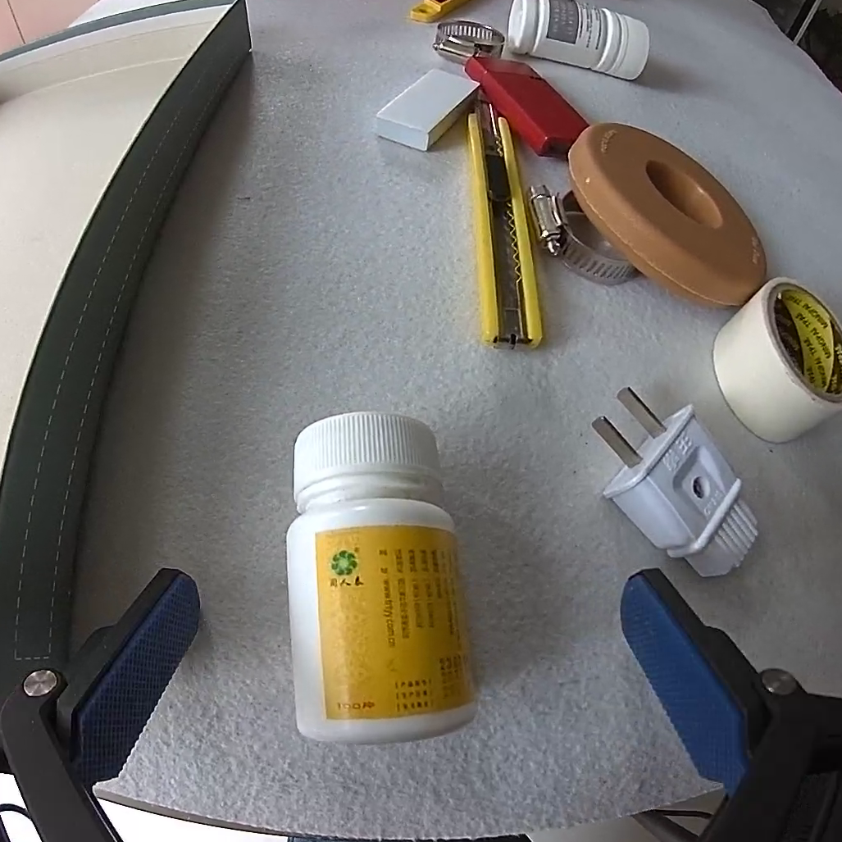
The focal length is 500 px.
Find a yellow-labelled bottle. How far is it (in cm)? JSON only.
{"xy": [380, 584], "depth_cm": 8.2}
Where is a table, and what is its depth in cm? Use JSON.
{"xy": [297, 264], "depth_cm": 14.7}
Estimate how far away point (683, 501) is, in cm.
11.1
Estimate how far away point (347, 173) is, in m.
0.163
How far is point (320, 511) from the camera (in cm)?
9.0
